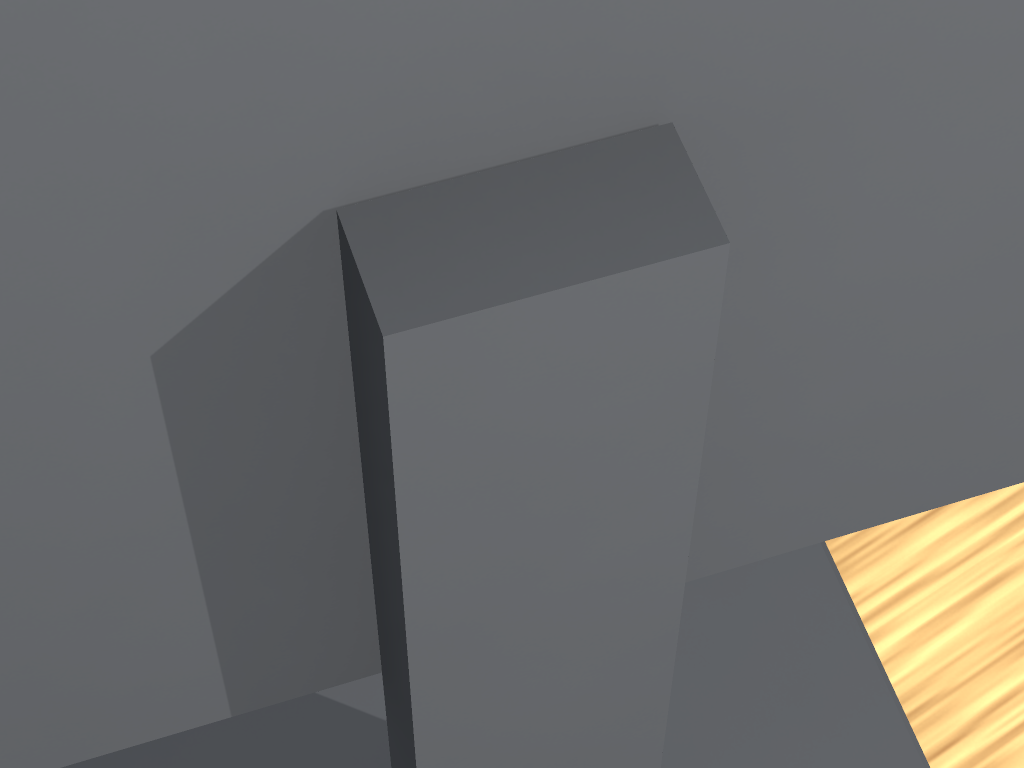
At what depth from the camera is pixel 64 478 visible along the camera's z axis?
0.398 m

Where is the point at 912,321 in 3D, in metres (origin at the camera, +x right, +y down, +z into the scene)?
(0.076, -0.012, 0.447)

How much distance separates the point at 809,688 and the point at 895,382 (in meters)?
0.169

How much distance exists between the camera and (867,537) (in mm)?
650

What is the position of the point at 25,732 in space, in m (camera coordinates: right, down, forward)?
(-0.097, 0.069, 0.466)

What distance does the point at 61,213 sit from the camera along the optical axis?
1.122 ft

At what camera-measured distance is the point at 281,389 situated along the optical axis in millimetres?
397

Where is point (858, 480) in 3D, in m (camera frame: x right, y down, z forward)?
(0.073, 0.020, 0.494)

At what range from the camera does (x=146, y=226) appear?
351 mm

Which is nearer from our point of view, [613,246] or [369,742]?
[613,246]

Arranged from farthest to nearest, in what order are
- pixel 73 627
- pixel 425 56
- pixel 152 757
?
pixel 152 757, pixel 73 627, pixel 425 56

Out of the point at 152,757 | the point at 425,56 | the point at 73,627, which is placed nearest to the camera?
the point at 425,56

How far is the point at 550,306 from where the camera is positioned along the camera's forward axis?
1.162ft

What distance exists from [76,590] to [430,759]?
0.086m

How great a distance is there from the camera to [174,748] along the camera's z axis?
1.979 ft

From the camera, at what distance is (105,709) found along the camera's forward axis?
1.538 feet

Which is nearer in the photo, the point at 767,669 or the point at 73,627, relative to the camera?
the point at 73,627

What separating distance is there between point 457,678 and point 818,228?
0.366ft

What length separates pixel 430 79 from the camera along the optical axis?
0.344m

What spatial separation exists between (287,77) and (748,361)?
13.6 centimetres

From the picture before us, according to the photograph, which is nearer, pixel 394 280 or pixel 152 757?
pixel 394 280

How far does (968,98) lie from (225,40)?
5.32 inches

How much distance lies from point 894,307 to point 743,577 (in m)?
0.202
